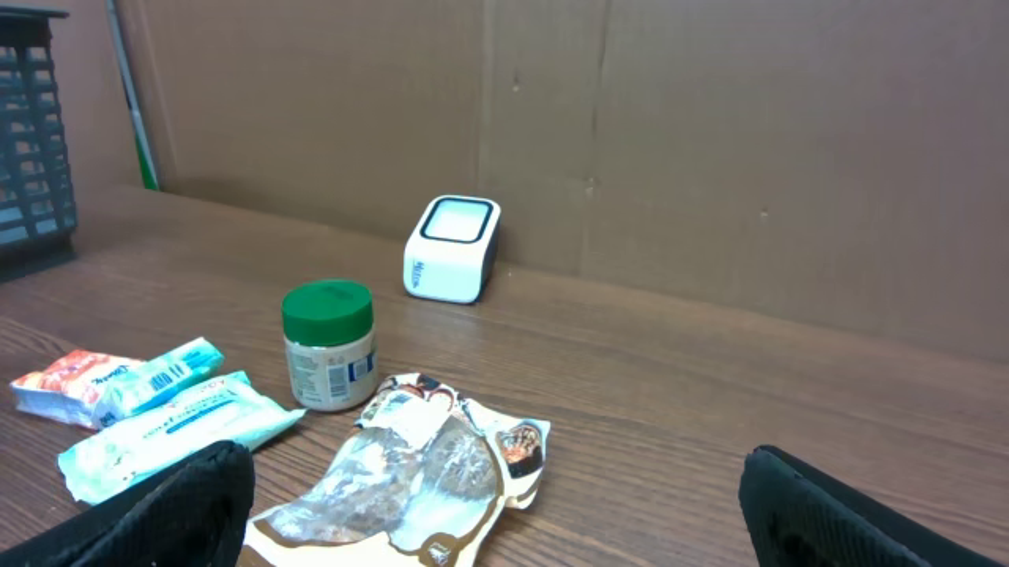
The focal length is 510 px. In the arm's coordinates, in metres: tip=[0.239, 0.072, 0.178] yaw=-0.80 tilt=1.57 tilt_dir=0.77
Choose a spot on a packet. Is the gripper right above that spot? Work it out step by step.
Packet: at (218, 411)
Going straight down, the gripper lands: below the picture
Gap right in the picture ≈ -0.183 m
Gap up in the picture ≈ 0.202 m
Picture right, in the arm's axes = (cos(yaw), sin(yaw)) = (cos(-0.80), sin(-0.80)) = (0.697, -0.717)
Picture up, in the arm's axes = (-sin(yaw), cos(yaw)) = (0.717, 0.697)
Move = gap right · picture right + gap up · picture up = -0.183 · (0.697, -0.717) + 0.202 · (0.717, 0.697) = (0.017, 0.272) m
Goal = tip + move = (0.239, 0.072) + (0.017, 0.272) = (0.256, 0.344) m
Length of the move = √(0.017² + 0.272²) = 0.273 m
Lined up (within 0.02 m)? 0.273 ≥ 0.02, so no
